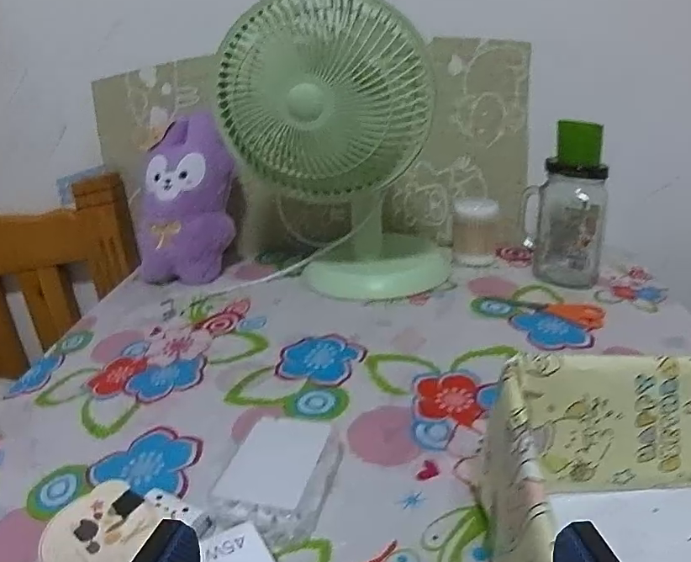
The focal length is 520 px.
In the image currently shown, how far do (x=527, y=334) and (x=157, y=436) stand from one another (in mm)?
331

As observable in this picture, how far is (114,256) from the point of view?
710mm

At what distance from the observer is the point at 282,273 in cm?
62.1

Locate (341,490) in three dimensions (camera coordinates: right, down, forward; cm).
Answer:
(-0.3, 12.5, 29.4)

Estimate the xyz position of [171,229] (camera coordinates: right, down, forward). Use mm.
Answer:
(-213, -70, 615)

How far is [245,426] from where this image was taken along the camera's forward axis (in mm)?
358

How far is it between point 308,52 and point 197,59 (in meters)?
0.288

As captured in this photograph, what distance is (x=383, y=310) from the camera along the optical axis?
0.519m

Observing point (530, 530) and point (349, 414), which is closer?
point (530, 530)

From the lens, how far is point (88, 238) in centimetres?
70.2

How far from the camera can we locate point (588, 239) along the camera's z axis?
52.1 cm

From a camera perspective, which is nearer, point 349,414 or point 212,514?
point 212,514

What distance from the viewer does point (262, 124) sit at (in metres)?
0.465

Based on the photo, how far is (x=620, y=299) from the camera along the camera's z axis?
52.0 centimetres

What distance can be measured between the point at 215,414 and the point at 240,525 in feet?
0.474

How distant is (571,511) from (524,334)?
227mm

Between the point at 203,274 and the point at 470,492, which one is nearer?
the point at 470,492

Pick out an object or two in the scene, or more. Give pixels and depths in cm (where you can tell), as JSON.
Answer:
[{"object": "green fan", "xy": [329, 108], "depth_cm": 43.7}, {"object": "purple plush", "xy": [187, 204], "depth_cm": 61.3}, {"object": "cotton-swab jar", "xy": [474, 234], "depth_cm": 61.0}, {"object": "green-lidded glass jar", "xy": [573, 217]}]
